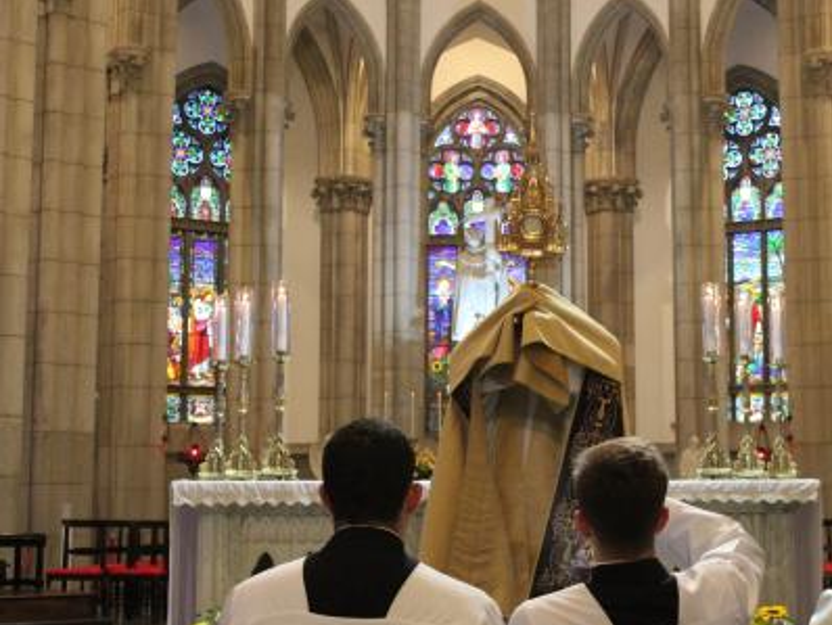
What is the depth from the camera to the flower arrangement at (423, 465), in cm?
1030.1
